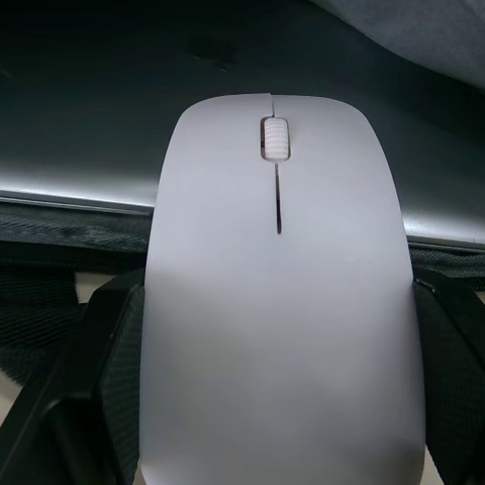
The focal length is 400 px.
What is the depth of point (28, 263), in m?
0.12
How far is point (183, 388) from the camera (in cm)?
7.2
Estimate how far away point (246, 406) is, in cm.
7.0
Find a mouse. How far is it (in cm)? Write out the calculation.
Pixel: (281, 369)
Opposite edges: (144, 289), (412, 289)
Apparent size = 412 - 144 = 268 px
True size ≈ 5.2 cm
Distance = focal length · true size / apparent size = 400 · 5.2 / 268 = 7.8 cm
